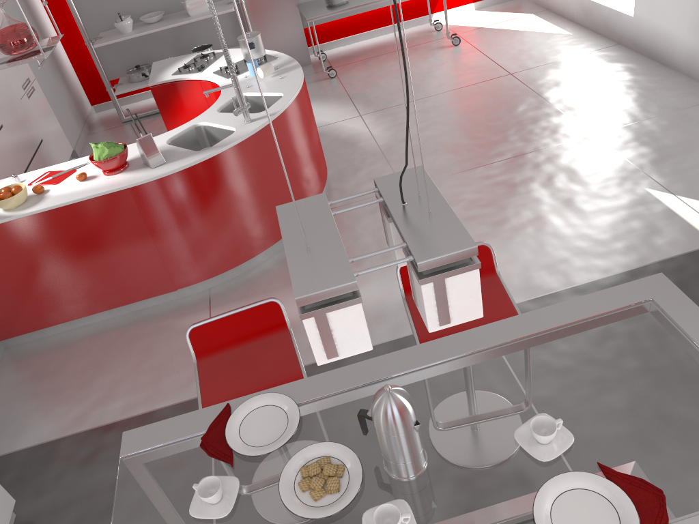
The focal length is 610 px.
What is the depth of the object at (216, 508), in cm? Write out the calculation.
Edge pixels: (192, 497), (236, 497)
True span ≈ 11.1 cm
Span in the image = 236 - 192 = 44 px
Depth = focal length · true span / span in the image = 610 · 11.1 / 44 = 153.9 cm
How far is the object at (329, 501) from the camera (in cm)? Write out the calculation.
Edge pixels: (279, 480), (361, 480)
True span ≈ 20.7 cm
Span in the image = 361 - 279 = 82 px
Depth = focal length · true span / span in the image = 610 · 20.7 / 82 = 154.0 cm
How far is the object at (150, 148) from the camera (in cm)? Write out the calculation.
Edge pixels: (142, 136), (157, 166)
True span ≈ 19.7 cm
Span in the image = √((157 - 142)² + (166 - 136)²) = 34 px
Depth = focal length · true span / span in the image = 610 · 19.7 / 34 = 353.4 cm
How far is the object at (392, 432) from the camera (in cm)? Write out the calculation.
Edge pixels: (380, 387), (410, 480)
True span ≈ 23.0 cm
Span in the image = √((410 - 380)² + (480 - 387)²) = 98 px
Depth = focal length · true span / span in the image = 610 · 23.0 / 98 = 143.2 cm
